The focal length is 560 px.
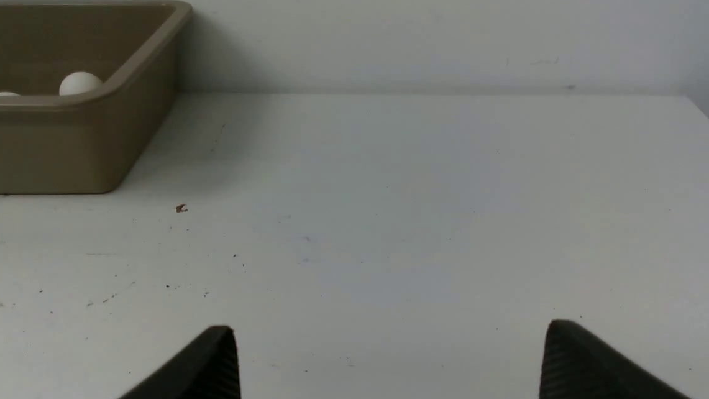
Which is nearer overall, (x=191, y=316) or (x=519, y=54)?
(x=191, y=316)

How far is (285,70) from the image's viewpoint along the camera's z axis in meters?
0.584

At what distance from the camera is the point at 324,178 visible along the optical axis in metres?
0.453

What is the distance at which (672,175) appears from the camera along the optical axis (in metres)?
0.446

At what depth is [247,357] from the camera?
0.998ft

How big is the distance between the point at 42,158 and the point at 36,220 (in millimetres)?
46

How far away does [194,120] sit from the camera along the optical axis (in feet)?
1.781

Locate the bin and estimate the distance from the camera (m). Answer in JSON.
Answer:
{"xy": [74, 146], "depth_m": 0.399}

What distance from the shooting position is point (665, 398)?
0.271 ft

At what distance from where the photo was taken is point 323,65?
1.906 feet

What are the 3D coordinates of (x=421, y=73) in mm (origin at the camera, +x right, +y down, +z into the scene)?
(69, -130, 583)

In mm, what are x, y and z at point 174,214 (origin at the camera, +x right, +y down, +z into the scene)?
(-131, 11, 416)

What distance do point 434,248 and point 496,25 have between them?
282mm

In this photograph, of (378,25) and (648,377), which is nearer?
(648,377)

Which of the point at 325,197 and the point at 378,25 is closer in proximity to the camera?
the point at 325,197

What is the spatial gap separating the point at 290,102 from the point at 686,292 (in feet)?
1.274

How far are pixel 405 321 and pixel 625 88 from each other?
411 mm

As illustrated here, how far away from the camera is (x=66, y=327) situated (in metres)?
0.326
